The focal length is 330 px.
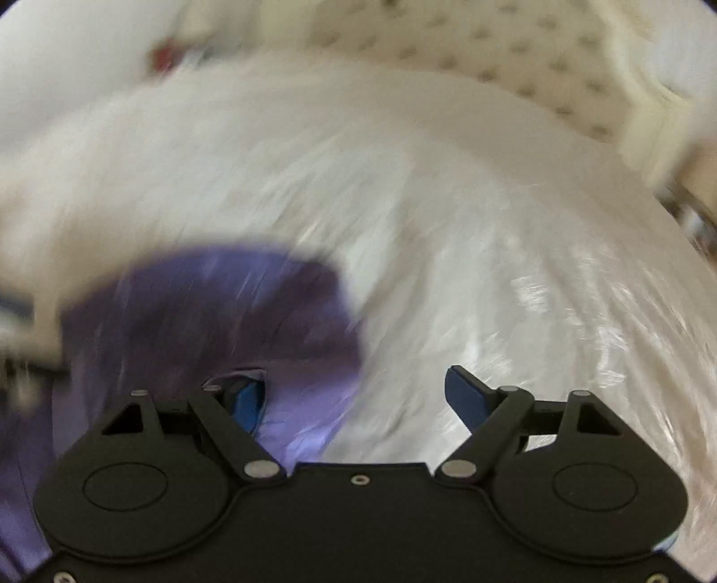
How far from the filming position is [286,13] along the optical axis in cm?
103.2

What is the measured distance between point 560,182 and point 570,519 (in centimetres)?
70.2

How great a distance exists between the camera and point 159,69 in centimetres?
104.6

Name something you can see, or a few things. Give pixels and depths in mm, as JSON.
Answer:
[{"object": "headboard", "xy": [516, 58], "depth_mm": 894}]

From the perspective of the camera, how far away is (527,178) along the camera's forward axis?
53.7 cm

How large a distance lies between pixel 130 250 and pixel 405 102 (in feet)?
2.345

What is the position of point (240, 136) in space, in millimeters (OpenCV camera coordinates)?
(-183, -243, 454)

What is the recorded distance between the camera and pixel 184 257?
0.221 meters

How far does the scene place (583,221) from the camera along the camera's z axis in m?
0.456

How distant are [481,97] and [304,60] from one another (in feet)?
1.981

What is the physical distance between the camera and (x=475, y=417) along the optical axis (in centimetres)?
10.3

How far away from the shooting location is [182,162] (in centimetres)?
37.4

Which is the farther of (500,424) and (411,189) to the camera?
(411,189)

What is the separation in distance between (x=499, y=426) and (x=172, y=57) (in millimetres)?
1717

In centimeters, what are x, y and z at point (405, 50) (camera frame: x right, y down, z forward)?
(17.9, -92.9, 102.4)

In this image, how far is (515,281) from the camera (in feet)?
1.026

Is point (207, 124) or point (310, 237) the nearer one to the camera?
point (310, 237)

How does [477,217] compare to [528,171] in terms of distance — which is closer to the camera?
[477,217]
